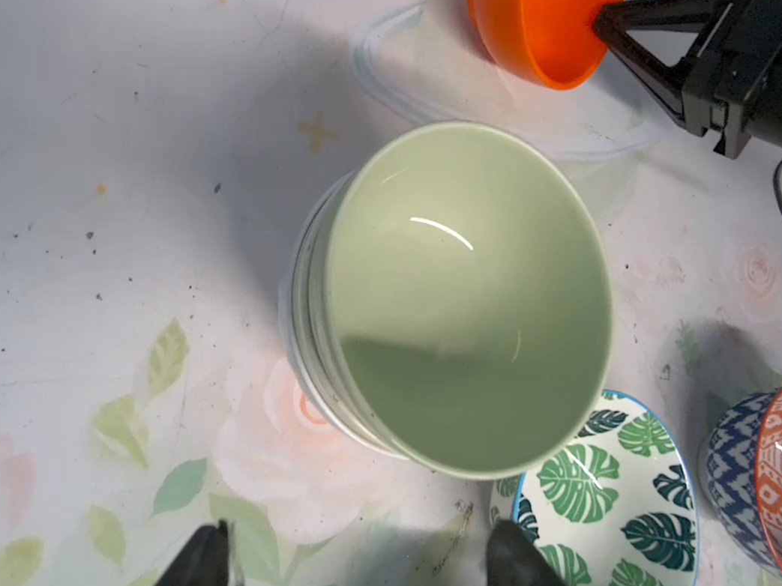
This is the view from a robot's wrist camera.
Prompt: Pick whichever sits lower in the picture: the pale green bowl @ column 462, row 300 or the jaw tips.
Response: The jaw tips.

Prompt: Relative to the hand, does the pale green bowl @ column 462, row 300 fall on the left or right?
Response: Right.

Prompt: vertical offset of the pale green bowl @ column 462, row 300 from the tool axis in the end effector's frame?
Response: 3.5 centimeters down.

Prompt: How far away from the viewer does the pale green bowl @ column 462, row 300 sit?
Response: 22.4 centimeters.

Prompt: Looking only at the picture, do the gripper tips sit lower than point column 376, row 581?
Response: No.

